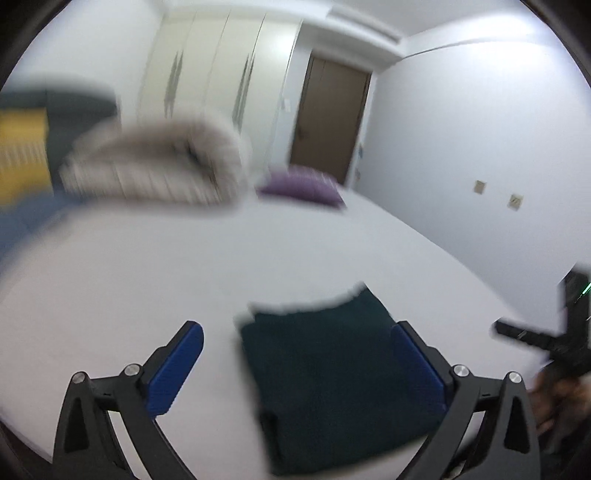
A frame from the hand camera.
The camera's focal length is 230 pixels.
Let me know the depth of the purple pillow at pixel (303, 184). Around 40.2in
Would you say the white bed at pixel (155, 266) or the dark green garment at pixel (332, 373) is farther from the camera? The white bed
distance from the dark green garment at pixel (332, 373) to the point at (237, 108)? Around 102.0in
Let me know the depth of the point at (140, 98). Around 64.5in
